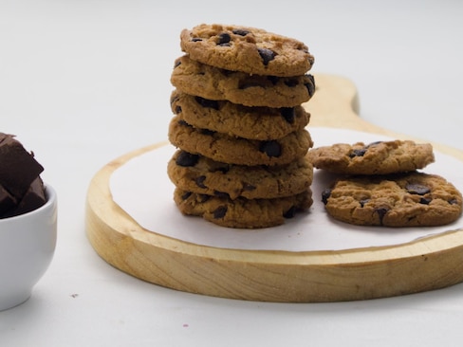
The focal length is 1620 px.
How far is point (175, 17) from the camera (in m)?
1.176
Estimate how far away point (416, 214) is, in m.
0.702
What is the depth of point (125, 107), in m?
0.934
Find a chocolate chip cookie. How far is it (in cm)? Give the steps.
Position in the image: (241, 84)
Opposite edges: (171, 75), (313, 94)
Span in pixels = sqrt((313 - 171)^2 + (94 - 75)^2) = 143 px
True span ≈ 6.2 cm
Distance = focal length * true span / span in pixels = 1620 * 6.2 / 143 = 70.2 cm
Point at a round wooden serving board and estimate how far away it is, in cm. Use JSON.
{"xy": [309, 264], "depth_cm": 66.6}
